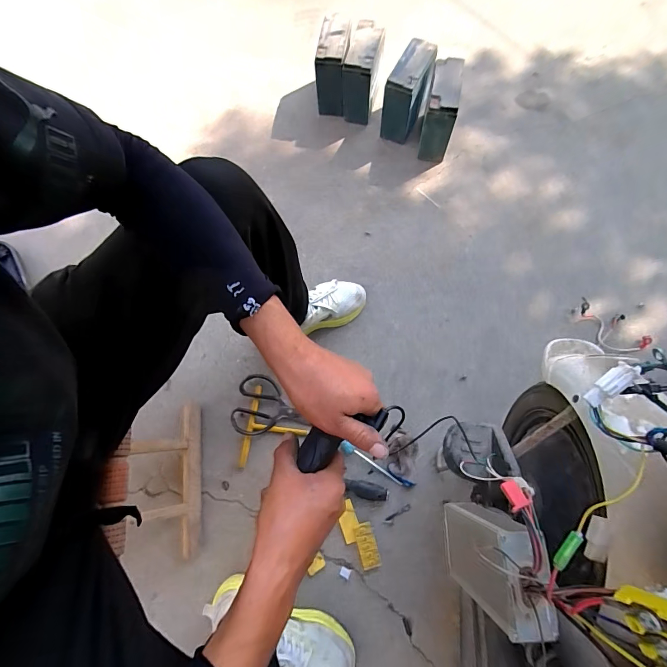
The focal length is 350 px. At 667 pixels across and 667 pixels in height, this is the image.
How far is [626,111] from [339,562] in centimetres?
147.8

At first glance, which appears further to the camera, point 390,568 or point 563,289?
point 563,289

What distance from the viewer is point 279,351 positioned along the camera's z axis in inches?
12.43

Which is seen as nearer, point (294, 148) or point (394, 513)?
point (394, 513)

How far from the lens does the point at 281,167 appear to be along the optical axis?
1.02 m

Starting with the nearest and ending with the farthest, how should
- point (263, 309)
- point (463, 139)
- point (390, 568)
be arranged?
point (263, 309), point (390, 568), point (463, 139)

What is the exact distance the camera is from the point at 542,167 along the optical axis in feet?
3.30

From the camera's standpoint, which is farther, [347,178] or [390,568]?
[347,178]

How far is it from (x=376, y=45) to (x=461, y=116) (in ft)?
1.05

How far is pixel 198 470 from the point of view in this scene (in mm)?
742

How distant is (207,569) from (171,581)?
3.02 inches

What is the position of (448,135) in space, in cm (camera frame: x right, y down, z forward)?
(30.8, -53.2, 95.0)

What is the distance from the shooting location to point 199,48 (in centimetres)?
127.1

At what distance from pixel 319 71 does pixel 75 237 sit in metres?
0.74

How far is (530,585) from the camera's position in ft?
1.01

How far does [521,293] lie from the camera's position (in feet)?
2.86

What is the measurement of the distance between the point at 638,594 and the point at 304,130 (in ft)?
3.82

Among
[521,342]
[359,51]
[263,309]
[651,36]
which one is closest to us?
[263,309]

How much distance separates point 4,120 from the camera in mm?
211

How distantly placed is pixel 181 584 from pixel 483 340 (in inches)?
32.47

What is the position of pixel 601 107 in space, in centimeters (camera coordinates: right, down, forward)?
(81.4, -68.5, 107.3)

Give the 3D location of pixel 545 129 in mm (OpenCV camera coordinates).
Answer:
(629, -605, 1047)

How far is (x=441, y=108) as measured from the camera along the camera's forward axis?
875 millimetres
